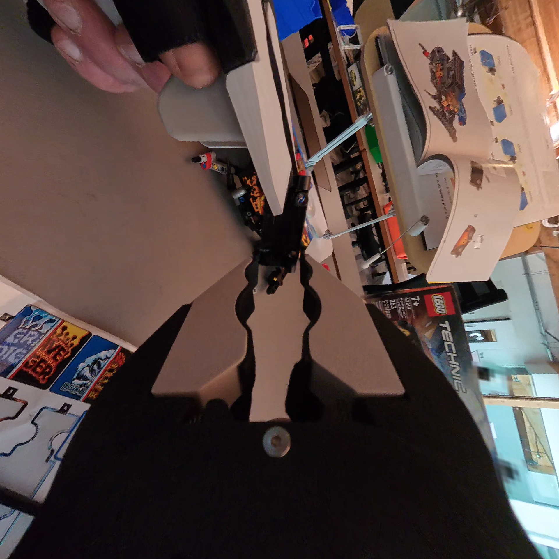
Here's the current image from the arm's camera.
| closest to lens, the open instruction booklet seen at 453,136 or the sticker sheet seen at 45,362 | sticker sheet |
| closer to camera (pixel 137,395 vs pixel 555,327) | pixel 137,395 |
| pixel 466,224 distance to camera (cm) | 26.2 |
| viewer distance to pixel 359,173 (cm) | 311.2 |
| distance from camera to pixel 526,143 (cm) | 35.5 |
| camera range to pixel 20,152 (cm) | 13.0 |
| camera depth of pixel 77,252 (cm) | 14.3 |
